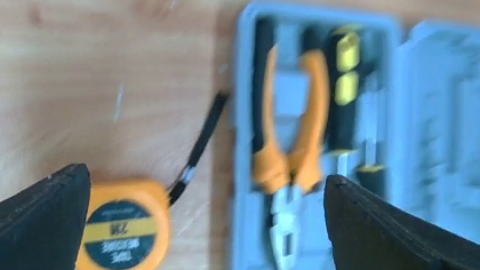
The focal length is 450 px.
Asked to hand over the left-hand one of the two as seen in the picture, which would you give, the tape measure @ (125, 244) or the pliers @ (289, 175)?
the tape measure
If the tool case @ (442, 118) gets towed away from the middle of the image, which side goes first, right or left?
right
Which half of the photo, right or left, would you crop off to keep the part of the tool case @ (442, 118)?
left
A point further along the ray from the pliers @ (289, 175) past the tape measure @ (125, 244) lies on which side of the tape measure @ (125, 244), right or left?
left
